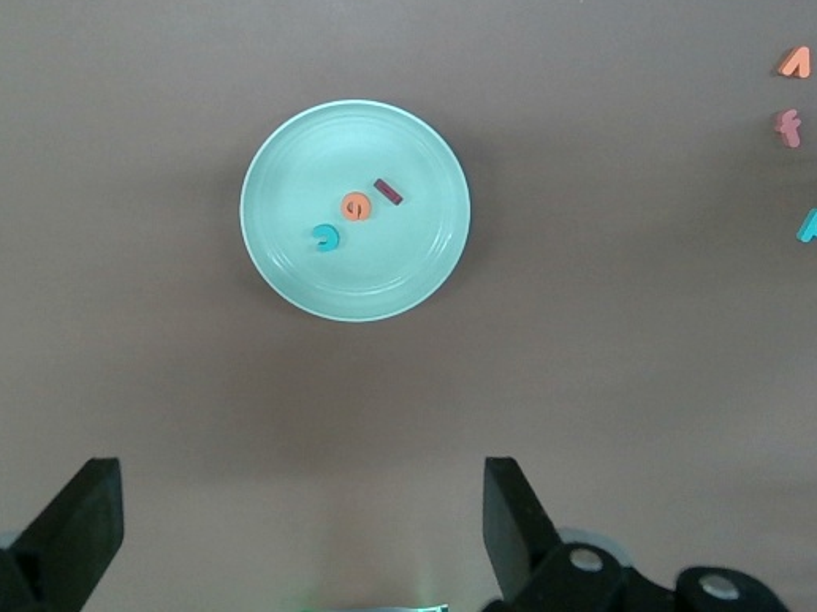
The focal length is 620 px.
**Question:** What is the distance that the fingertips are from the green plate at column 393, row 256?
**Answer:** 15.8 in from the fingertips.

